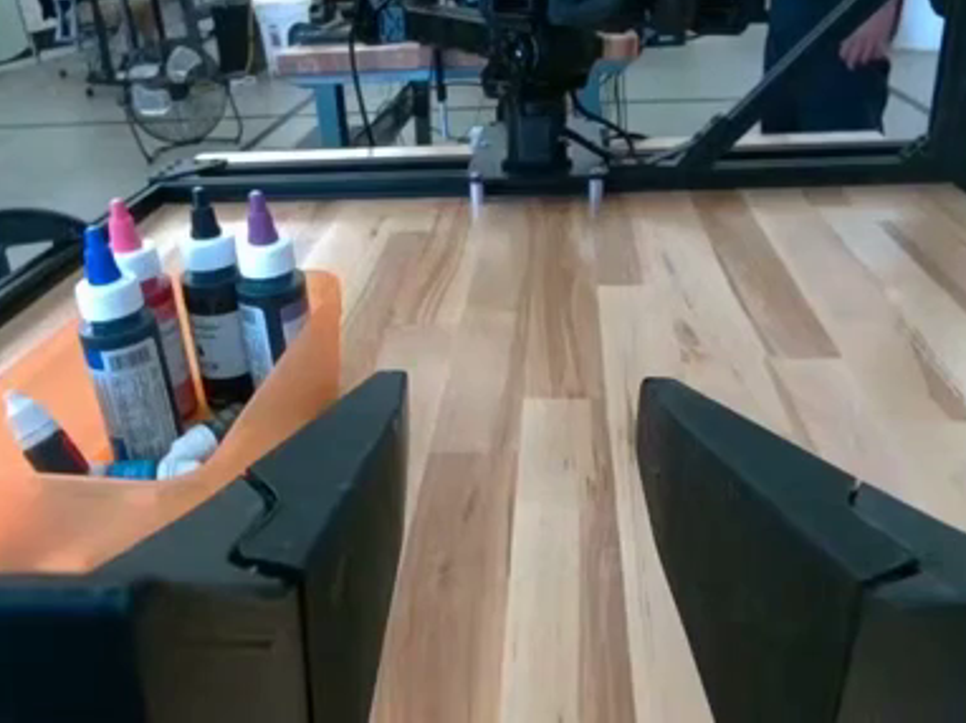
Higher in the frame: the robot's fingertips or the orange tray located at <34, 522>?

The robot's fingertips

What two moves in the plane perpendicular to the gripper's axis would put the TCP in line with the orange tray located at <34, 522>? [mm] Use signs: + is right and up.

[-170, -133]

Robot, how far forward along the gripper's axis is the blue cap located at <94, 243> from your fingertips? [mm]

250

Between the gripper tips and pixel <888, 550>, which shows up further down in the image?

Pixel <888, 550>

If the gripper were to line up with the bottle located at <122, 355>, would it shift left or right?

left

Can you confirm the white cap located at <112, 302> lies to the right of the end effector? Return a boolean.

False

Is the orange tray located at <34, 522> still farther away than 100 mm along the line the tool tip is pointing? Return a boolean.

True

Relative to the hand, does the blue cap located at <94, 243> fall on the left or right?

left

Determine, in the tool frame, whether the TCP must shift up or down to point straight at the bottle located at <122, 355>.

down

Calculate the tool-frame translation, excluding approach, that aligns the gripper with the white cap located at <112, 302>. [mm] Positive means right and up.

[-169, -81]

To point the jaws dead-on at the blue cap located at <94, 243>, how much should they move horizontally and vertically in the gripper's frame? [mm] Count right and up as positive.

[-175, -56]

